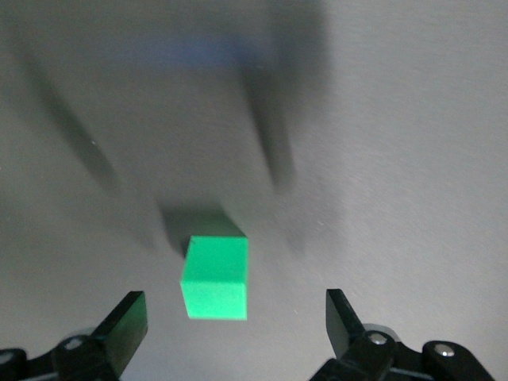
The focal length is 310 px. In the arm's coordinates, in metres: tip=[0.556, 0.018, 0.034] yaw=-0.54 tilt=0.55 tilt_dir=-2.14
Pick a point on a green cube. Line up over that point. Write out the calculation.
Green cube: at (214, 277)
Going straight down, the gripper lands at: (237, 298)
Error right in the image: about -0.012 m
Error up in the image: about 0.013 m
Image right, in the arm's axes = (cos(yaw), sin(yaw)) = (cos(-0.54), sin(-0.54)) = (0.858, -0.514)
Image up, in the arm's axes = (-sin(yaw), cos(yaw)) = (0.514, 0.858)
Move = error right * image right + error up * image up = -0.012 * (0.858, -0.514) + 0.013 * (0.514, 0.858) = (-0.004, 0.017) m
New position = tip + move = (0.556, 0.018) + (-0.004, 0.017) = (0.552, 0.035) m
Length of the move = sqrt((-0.004)^2 + 0.017^2) = 0.017 m
Lined up already (within 0.02 m)? 0.017 < 0.02, so yes
